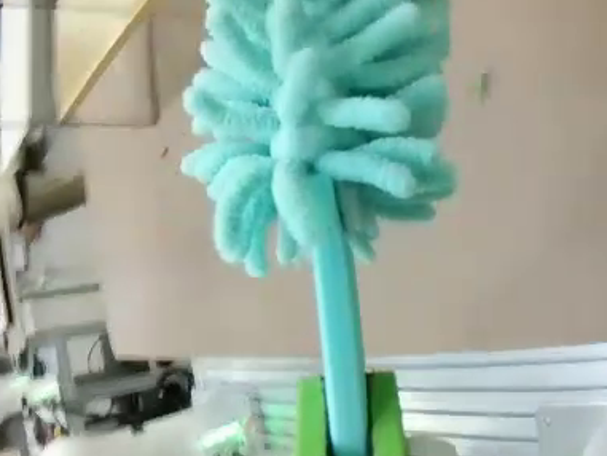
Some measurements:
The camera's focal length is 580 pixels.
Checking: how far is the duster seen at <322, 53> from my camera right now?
About 13.3 cm.
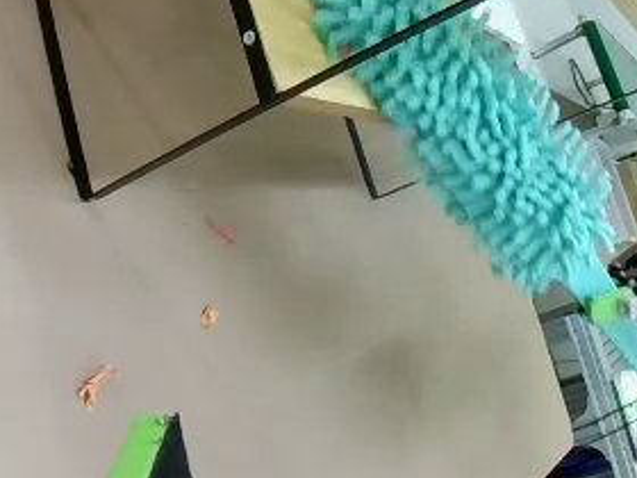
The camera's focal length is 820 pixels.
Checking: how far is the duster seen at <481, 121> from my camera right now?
About 48.5 cm.
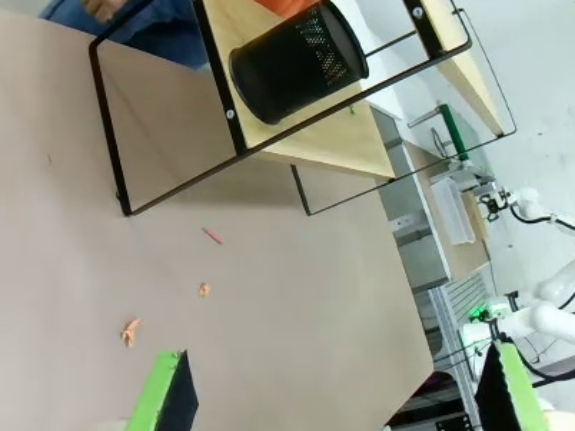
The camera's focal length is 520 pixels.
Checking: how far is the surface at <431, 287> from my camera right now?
About 185.6 cm.
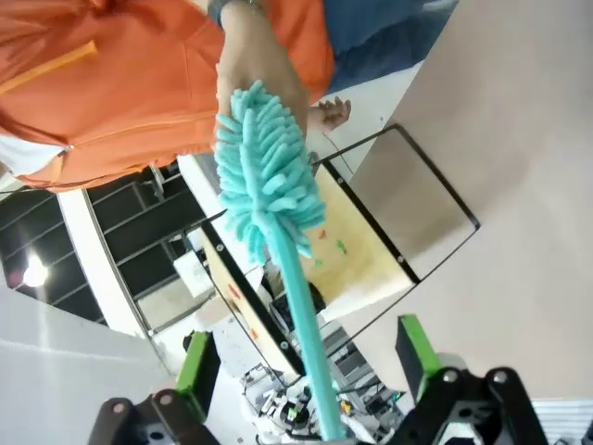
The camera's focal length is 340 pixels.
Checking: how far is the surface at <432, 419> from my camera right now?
About 8.3 cm.
